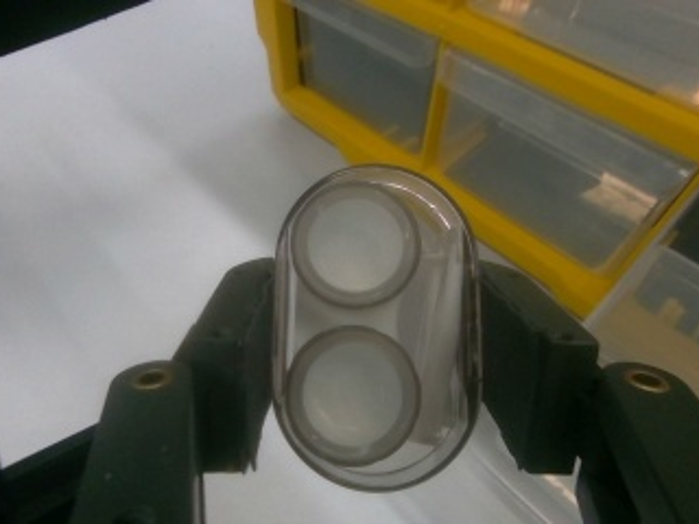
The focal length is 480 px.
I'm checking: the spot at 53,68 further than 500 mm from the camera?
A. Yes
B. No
B
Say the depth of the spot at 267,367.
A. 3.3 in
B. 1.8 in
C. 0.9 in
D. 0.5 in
A
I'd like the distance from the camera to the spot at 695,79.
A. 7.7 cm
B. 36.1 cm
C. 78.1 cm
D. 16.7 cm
D
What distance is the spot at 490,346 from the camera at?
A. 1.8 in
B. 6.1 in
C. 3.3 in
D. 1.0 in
C
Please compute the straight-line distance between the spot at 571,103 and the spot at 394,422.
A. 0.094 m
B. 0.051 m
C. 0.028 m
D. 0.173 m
D
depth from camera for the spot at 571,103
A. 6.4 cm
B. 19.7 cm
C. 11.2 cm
B
